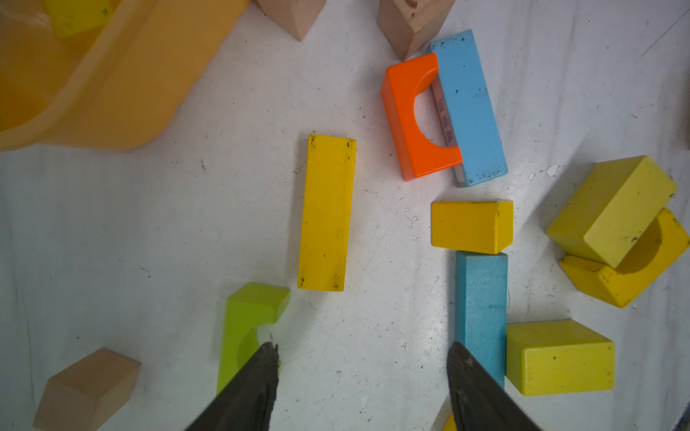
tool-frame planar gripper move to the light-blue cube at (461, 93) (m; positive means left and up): [-0.064, +0.084]
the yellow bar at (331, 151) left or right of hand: left
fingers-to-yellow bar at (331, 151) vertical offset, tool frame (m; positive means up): +0.055
